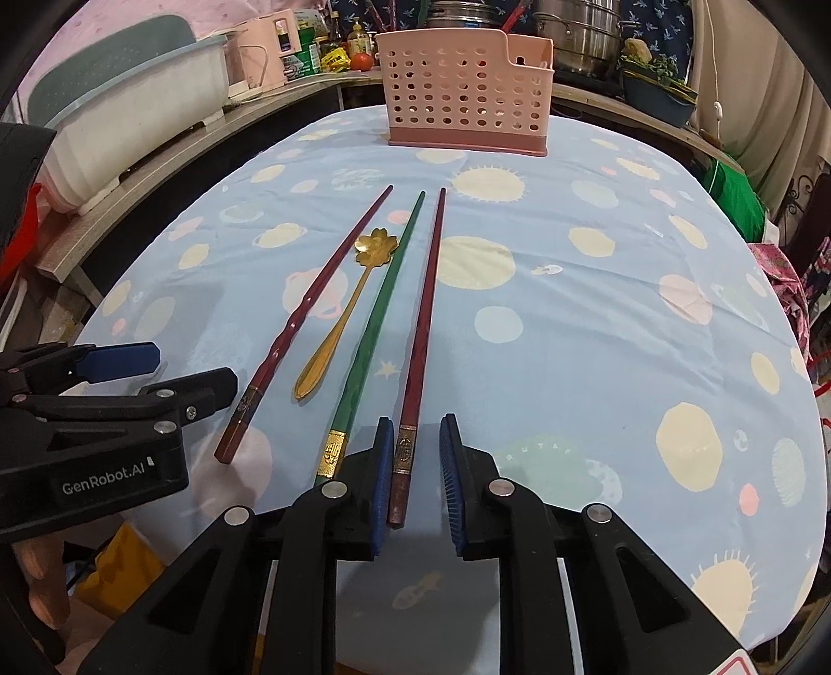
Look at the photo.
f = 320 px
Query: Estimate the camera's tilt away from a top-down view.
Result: Roughly 37°
